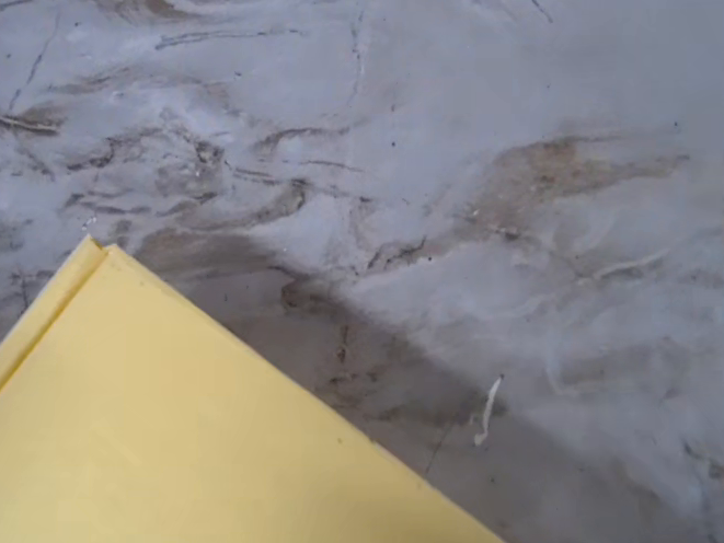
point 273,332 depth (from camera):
221 millimetres
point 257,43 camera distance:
269 millimetres
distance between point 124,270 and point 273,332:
53 millimetres
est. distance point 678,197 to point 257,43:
150 millimetres
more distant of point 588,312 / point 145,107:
point 145,107
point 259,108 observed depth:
256 millimetres
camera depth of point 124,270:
183 millimetres
